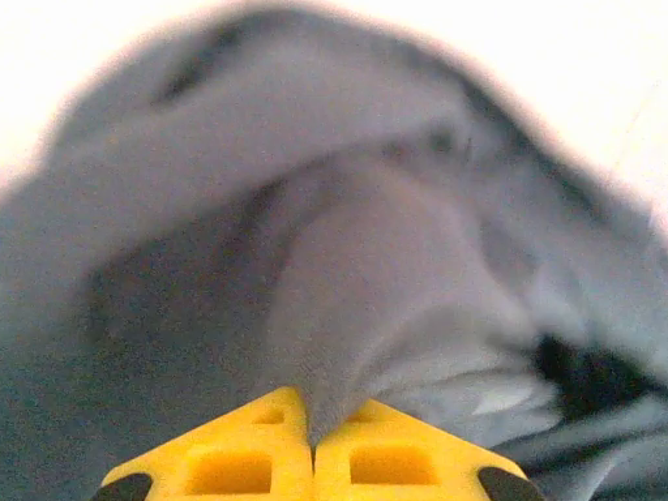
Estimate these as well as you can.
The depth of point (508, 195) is 0.263m.
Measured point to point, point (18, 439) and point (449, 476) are 0.138m apart.
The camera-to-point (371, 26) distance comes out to 0.208m.
